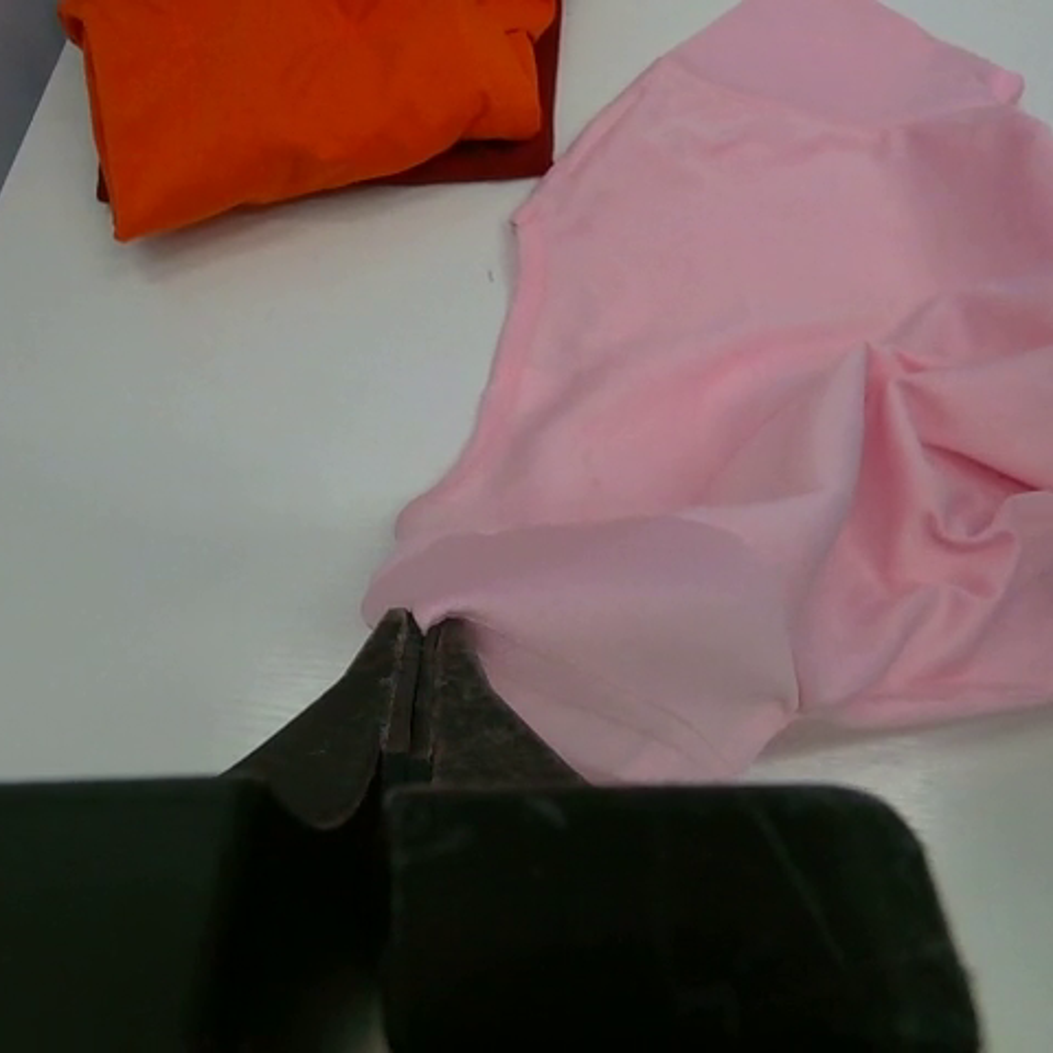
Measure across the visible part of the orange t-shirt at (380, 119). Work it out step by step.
True size ≈ 22.1 cm
Endpoints: (93, 119), (540, 119)
Size in pixels = 540 - 93 = 447 px
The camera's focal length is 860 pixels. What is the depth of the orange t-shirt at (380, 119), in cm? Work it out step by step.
Distance = focal length × true size / size in pixels = 860 × 22.1 / 447 = 42.5 cm
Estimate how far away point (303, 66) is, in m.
0.424
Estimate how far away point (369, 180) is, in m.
0.462
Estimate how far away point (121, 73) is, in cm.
41.3
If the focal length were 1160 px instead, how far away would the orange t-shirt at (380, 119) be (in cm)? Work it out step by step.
Distance = focal length × true size / size in pixels = 1160 × 22.1 / 447 = 57.4 cm
